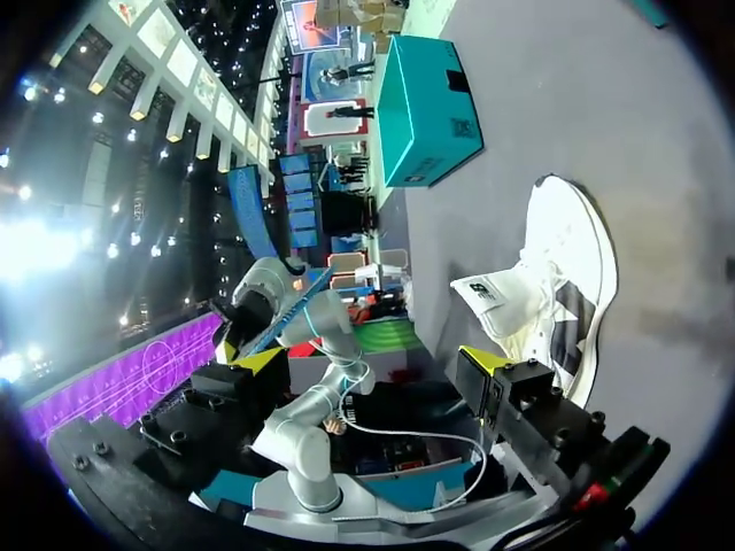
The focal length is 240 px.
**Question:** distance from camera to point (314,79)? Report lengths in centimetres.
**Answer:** About 598 centimeters from the camera.

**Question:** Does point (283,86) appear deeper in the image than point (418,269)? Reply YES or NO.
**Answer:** YES.

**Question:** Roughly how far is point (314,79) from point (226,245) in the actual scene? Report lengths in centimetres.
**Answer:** roughly 604 centimeters

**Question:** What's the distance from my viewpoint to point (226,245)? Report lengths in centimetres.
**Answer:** Looks like 683 centimeters.

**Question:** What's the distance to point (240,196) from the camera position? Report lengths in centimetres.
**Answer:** 671 centimeters from the camera.

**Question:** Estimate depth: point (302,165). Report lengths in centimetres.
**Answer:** Maybe 716 centimeters.

